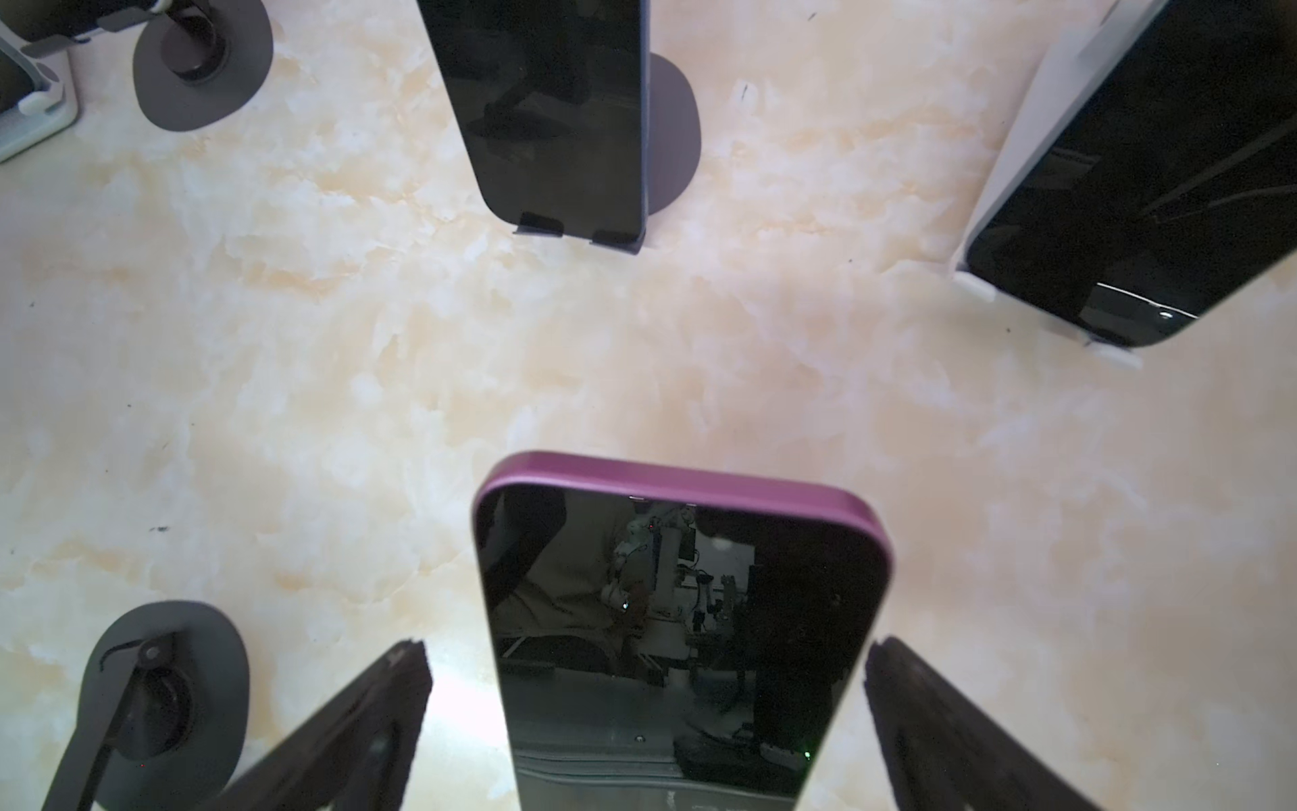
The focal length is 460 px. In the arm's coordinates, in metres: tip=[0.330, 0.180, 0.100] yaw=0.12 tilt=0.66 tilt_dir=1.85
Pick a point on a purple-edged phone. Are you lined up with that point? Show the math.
Purple-edged phone: at (681, 632)
Going straight down, the gripper lands at: (639, 666)
Offset right in the picture ≈ 0.009 m
Offset up in the picture ≈ 0.009 m
Picture right, in the arm's axes = (cos(yaw), sin(yaw)) = (cos(0.12), sin(0.12)) = (0.993, 0.120)
Picture up, in the arm's axes = (-sin(yaw), cos(yaw)) = (-0.120, 0.993)
Move = offset right × picture right + offset up × picture up = 0.009 × (0.993, 0.120) + 0.009 × (-0.120, 0.993) = (0.008, 0.010) m
Target = tip + move = (0.330, 0.180) + (0.008, 0.010) = (0.338, 0.190) m
Length of the move = √(0.008² + 0.010²) = 0.013 m
Lined up (within 0.02 m)? 0.013 < 0.02, so yes
